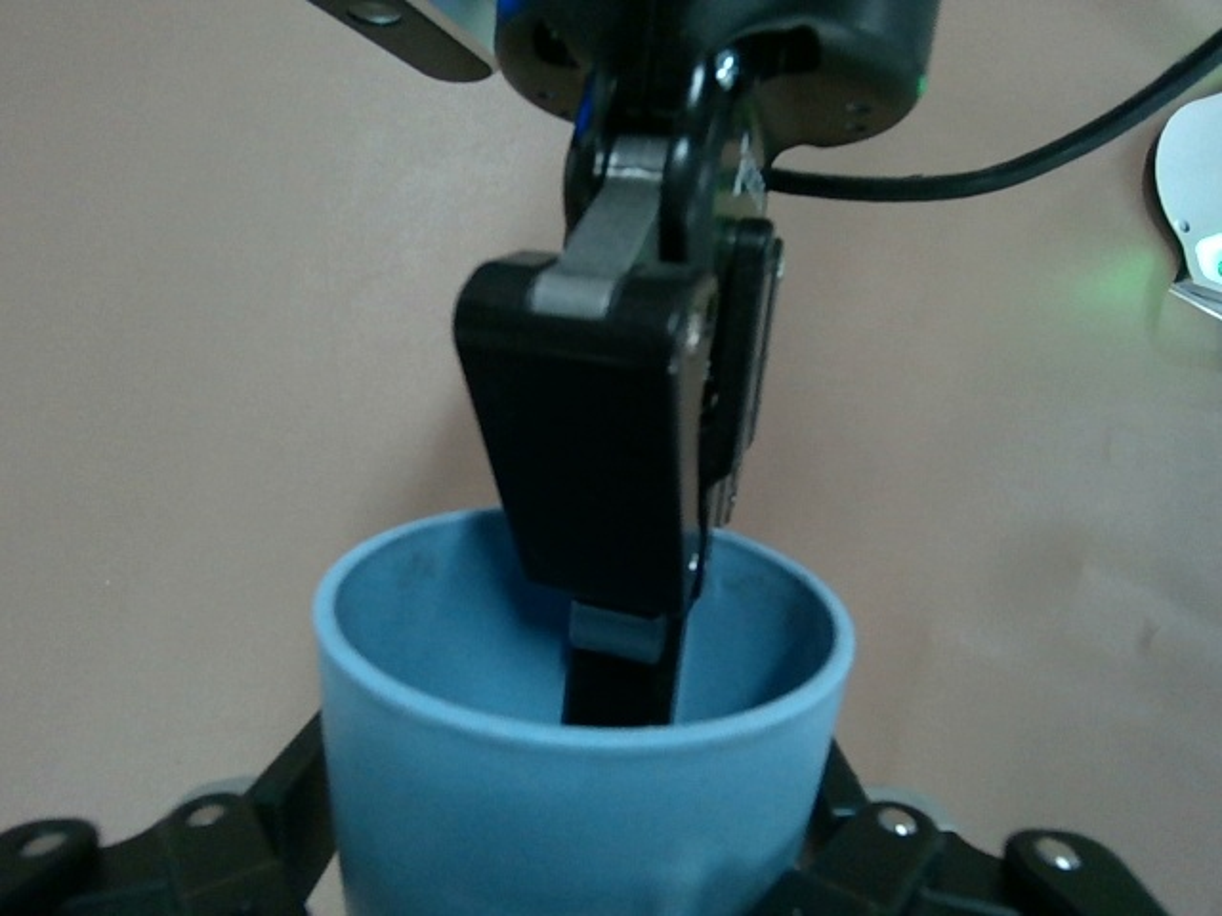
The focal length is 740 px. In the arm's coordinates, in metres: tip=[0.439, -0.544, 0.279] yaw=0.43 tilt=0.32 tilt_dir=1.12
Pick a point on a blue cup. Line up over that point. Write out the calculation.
Blue cup: pixel (571, 802)
Where the gripper would land: (570, 745)
Gap right in the picture ≈ -0.014 m
Gap up in the picture ≈ 0.015 m, ignoring height (the point only appears below the landing spot because of the viewpoint)
Picture right, in the arm's axes = (cos(yaw), sin(yaw)) = (cos(0.43), sin(0.43)) = (0.909, 0.417)
Picture up, in the arm's axes = (-sin(yaw), cos(yaw)) = (-0.417, 0.909)
Move = gap right × picture right + gap up × picture up = -0.014 × (0.909, 0.417) + 0.015 × (-0.417, 0.909) = (-0.019, 0.008) m
Goal = tip + move = (0.439, -0.544) + (-0.019, 0.008) = (0.420, -0.536) m
Distance to move = √((-0.019)² + 0.008²) = 0.021 m
Lined up before the move (within 0.02 m)? 0.021 ≥ 0.02, so no
